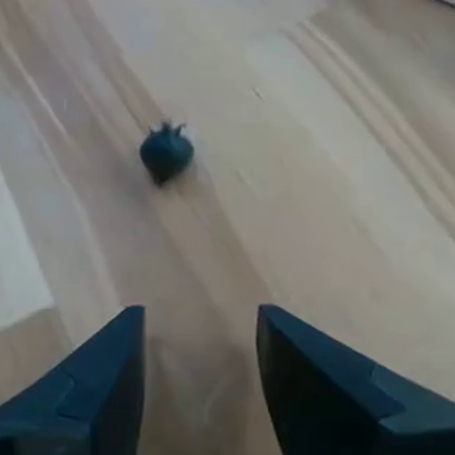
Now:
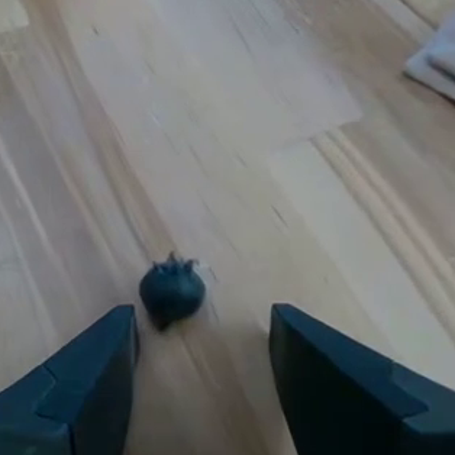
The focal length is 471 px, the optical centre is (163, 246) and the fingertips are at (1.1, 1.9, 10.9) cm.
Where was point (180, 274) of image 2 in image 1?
[169, 134]
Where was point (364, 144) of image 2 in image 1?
[331, 29]
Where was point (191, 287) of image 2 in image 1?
[180, 146]
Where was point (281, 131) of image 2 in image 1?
[257, 27]
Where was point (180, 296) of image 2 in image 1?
[170, 153]
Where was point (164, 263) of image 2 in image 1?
[157, 130]
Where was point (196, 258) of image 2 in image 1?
[184, 123]
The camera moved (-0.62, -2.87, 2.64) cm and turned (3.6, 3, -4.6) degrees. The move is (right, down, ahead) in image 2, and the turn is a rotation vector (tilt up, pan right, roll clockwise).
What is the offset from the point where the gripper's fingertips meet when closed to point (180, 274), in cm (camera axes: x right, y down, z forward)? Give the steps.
Match in image 1: (169, 134)
Lens distortion: small
With the camera's turn undone = (169, 134) rotated by (-3.6, -3, 4.6) degrees = (152, 165)
Parallax in y = 165 − 274 = -109 px
Pixels from centre = 165 − 246 = -81 px
Depth = (focal length × move down − pixels from centre × move ahead) / parallax = (471 × (-2.87) − (-81) × 2.64) / (-109) = (-1351.77 − (-213.84)) / (-109) = -1137.93 / (-109) = 10.4 cm
Right of the camera = (x − centre x) × depth / focal length = (180 − 163) × 10.4 / 471 = 0.4 cm
Down from the camera = (y − centre y) × depth / focal length = (274 − 246) × 10.4 / 471 = 0.6 cm
Offset = (right, down, depth) − fingertips = (0.4, 0.6, 10.4) − (1.1, 1.9, 10.9) = (-0.7, -1.3, -0.5) cm
Would closing now pinch that exact spot? maybe
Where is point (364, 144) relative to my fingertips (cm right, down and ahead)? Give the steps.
Match in image 1: (331, 29)
Lens distortion: small
With the camera's turn undone = (331, 29) rotated by (-3.6, -3, 4.6) degrees = (315, 80)
Parallax in y = 80 − 144 = -64 px
Pixels from centre = 80 − 246 = -166 px
Depth = (focal length × move down − pixels from centre × move ahead) / parallax = (471 × (-2.87) − (-166) × 2.64) / (-64) = (-1351.77 − (-438.24)) / (-64) = -913.53 / (-64) = 14.3 cm
Right of the camera = (x − centre x) × depth / focal length = (364 − 163) × 14.3 / 471 = 6.1 cm
Down from the camera = (y − centre y) × depth / focal length = (144 − 246) × 14.3 / 471 = -3.1 cm
Offset = (right, down, depth) − fingertips = (6.1, -3.1, 14.3) − (1.1, 1.9, 10.9) = (5.0, -5.0, 3.4) cm
Would closing now pinch that exact spot? no
